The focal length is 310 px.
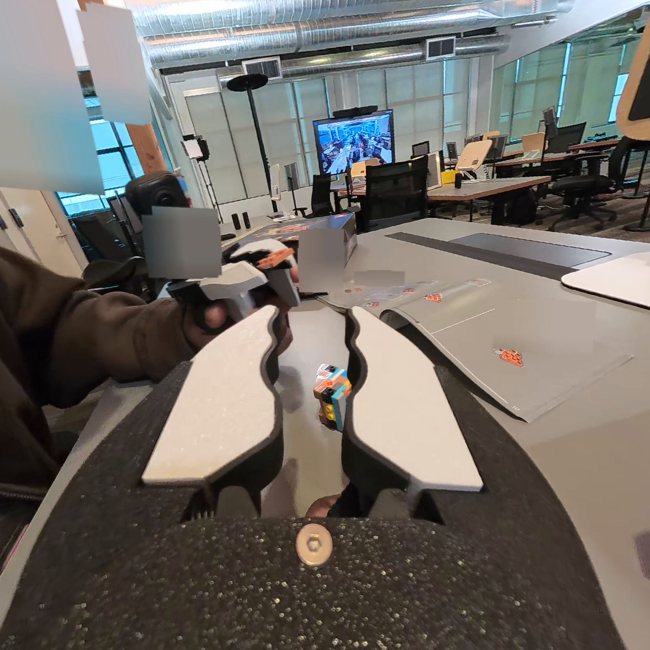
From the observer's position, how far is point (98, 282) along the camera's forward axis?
50.0 centimetres

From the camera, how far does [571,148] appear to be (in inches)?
156.51

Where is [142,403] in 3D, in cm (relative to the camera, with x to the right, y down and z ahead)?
(-4.7, 2.0, 7.7)

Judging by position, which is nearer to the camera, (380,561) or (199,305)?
(380,561)

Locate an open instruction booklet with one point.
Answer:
[503,343]

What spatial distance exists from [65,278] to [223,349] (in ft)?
1.243

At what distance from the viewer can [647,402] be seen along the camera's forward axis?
217 mm

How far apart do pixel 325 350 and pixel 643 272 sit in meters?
0.390

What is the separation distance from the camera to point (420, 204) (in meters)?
2.416

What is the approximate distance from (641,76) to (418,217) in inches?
85.98

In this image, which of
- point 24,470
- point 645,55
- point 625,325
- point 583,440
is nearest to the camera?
point 583,440

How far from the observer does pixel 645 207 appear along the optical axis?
2.958 m

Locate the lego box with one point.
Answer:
(303, 224)

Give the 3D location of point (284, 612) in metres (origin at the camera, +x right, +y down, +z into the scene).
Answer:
(-0.006, 0.040, 0.042)

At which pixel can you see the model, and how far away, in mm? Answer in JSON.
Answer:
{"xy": [332, 393], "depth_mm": 223}

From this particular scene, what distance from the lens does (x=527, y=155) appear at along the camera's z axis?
4446mm

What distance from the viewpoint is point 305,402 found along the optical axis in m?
0.270

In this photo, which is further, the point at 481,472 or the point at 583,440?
the point at 583,440

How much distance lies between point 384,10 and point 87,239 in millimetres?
5012

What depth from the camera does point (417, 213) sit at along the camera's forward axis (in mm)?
2452
